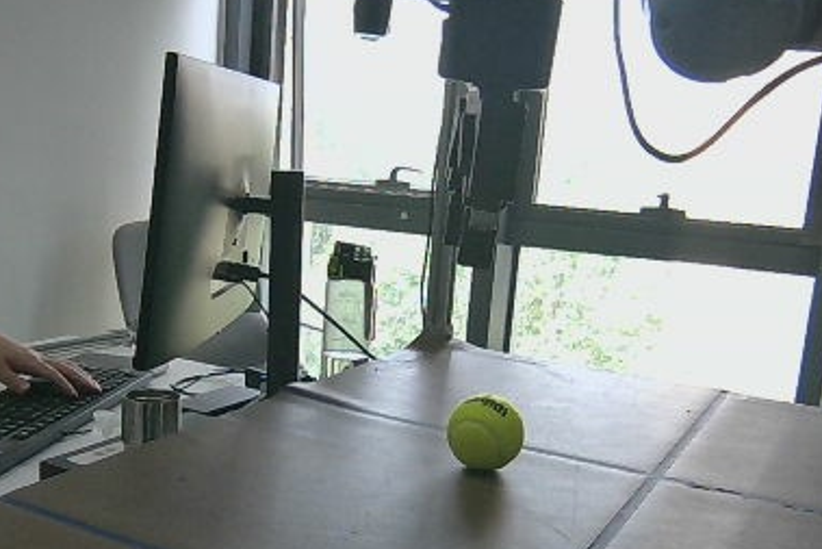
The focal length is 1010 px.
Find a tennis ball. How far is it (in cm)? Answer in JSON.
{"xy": [484, 426], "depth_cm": 85.8}
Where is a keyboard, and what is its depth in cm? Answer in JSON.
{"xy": [7, 428], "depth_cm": 118.5}
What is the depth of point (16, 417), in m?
1.226
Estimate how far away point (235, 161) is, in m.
1.203
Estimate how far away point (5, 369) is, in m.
1.374
